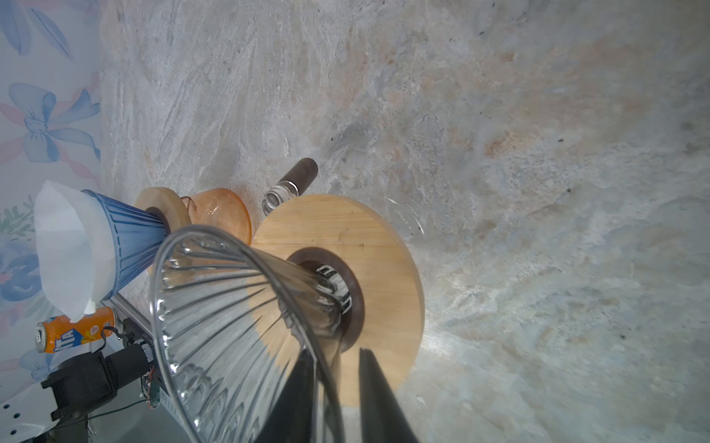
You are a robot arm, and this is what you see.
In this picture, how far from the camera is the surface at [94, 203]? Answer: Around 20.4 centimetres.
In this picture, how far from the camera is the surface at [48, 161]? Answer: Around 53.8 centimetres.
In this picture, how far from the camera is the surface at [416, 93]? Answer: Around 22.3 centimetres.
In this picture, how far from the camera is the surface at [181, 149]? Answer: Around 40.0 centimetres.
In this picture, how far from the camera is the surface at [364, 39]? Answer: Around 24.1 centimetres.
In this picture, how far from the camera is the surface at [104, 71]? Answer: Around 49.4 centimetres.
